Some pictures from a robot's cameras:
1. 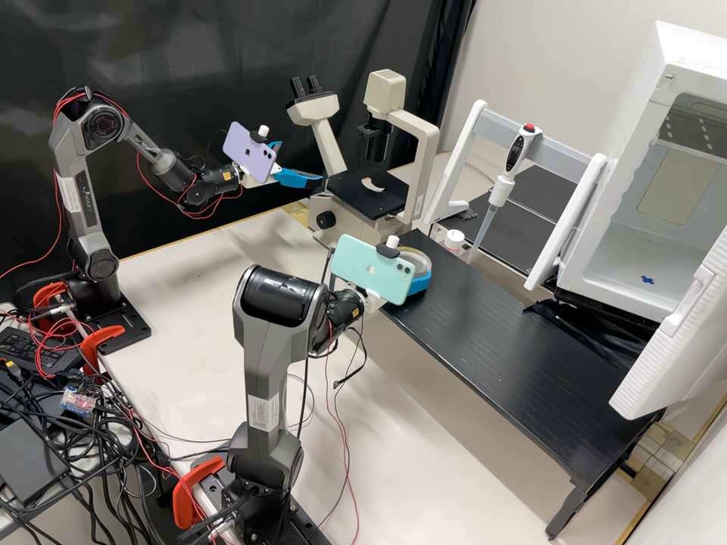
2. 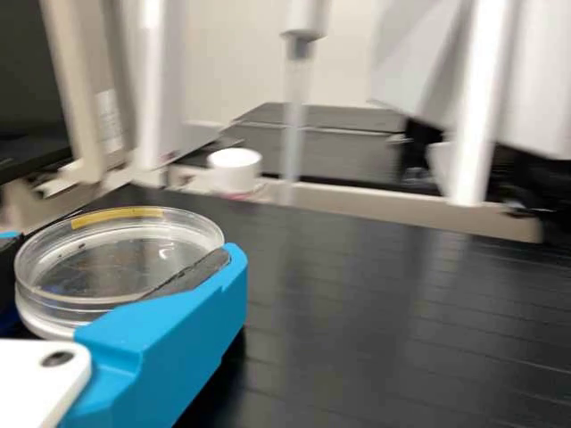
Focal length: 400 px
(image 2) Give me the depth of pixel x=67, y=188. 38.9 cm
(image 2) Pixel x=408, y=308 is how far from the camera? 20.5 cm
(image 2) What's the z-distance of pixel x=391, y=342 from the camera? 18.0 cm
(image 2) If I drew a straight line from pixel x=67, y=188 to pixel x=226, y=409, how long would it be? 32.3 cm
